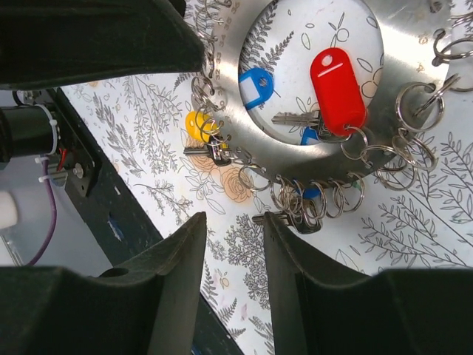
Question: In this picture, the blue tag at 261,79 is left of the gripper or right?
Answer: It's right for the blue tag at 261,79.

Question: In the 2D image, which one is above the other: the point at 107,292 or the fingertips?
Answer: In the 2D image, the fingertips are above the point at 107,292.

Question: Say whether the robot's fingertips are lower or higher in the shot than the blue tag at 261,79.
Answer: The robot's fingertips are lower in the shot.

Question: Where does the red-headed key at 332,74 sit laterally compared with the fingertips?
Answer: Roughly 5.3 cm to the right for the red-headed key at 332,74.

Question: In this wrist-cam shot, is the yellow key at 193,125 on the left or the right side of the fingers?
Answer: My answer: left.

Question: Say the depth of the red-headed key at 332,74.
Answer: Roughly 15.5 cm from the viewpoint.

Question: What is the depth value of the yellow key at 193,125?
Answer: Its depth is about 23.1 cm.

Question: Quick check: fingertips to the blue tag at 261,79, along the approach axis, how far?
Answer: I'd say 8.9 cm.

